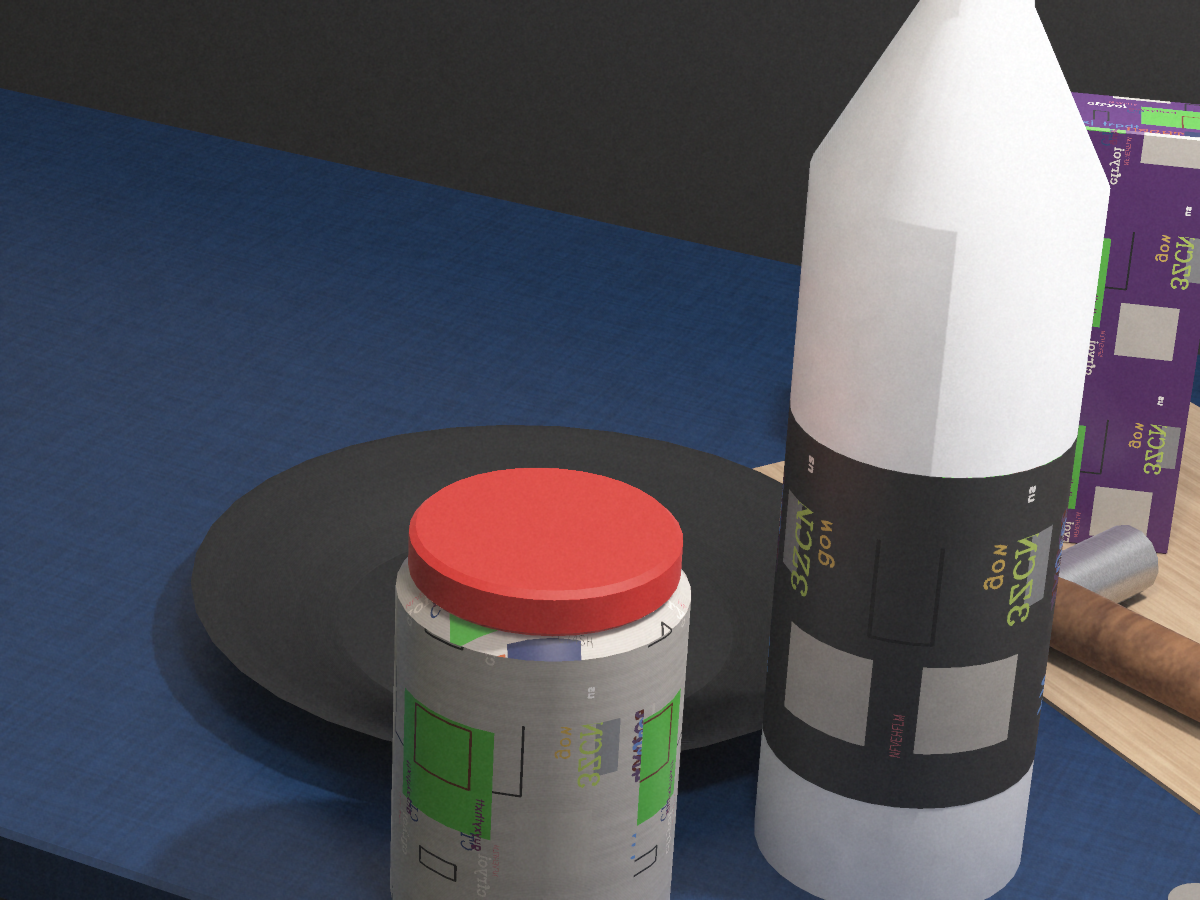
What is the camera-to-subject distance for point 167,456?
1.190m

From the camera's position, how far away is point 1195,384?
4.267 feet

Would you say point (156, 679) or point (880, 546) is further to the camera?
point (156, 679)

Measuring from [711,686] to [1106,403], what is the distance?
0.205 m

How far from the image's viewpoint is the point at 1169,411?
1124mm

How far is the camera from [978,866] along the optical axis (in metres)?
0.929

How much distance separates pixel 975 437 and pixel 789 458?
0.223 feet

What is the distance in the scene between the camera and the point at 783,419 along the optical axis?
1.248m

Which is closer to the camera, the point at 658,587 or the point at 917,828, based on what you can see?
the point at 658,587

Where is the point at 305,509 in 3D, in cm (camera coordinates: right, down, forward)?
(-11.2, 2.3, 111.8)

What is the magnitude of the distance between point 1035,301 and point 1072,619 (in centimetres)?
24.7

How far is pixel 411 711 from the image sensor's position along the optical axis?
867 millimetres

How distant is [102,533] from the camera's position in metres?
1.129

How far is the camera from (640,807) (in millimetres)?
873

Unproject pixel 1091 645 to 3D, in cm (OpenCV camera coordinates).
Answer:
(17.6, 7.0, 105.4)

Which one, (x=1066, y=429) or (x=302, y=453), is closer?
(x=1066, y=429)

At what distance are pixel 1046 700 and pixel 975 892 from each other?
0.435 feet
